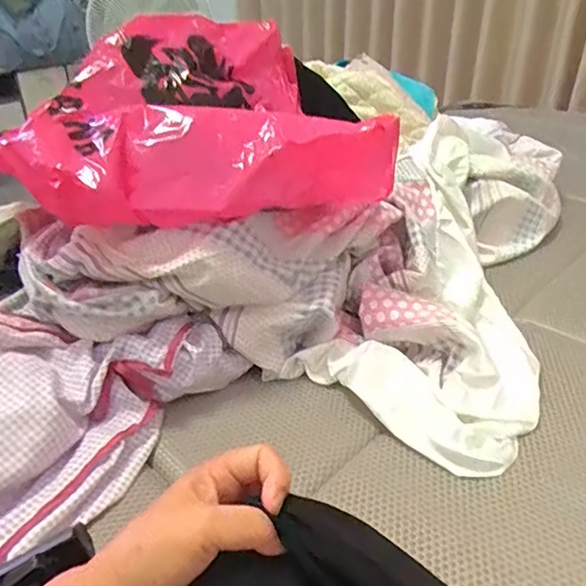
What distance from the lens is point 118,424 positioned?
0.503 meters

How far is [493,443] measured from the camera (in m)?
0.489

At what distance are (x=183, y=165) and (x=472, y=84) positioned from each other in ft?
5.235

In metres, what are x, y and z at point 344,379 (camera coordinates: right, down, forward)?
(0.052, 0.088, 0.556)

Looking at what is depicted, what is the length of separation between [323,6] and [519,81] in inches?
50.17

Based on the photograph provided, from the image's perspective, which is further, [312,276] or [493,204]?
[493,204]

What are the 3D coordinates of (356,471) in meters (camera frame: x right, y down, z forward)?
(0.058, 0.161, 0.495)

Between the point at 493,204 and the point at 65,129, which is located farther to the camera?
the point at 493,204

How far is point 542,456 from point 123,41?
619 millimetres

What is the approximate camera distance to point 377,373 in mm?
546

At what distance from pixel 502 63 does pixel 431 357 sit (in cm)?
146.2

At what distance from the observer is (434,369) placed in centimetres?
56.3

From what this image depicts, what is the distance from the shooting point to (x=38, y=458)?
0.437m

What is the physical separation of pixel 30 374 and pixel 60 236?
5.98 inches

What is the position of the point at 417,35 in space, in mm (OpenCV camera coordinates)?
(416, -861, 1845)

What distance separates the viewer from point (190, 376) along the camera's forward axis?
20.71 inches

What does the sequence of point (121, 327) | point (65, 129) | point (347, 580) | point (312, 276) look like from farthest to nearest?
point (312, 276) → point (121, 327) → point (65, 129) → point (347, 580)

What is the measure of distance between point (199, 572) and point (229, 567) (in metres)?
0.017

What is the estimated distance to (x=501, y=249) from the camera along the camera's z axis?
2.659ft

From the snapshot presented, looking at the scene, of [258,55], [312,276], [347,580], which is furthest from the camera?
[258,55]

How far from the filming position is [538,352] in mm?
616

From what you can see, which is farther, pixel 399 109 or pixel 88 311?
pixel 399 109

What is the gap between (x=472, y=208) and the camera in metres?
0.791
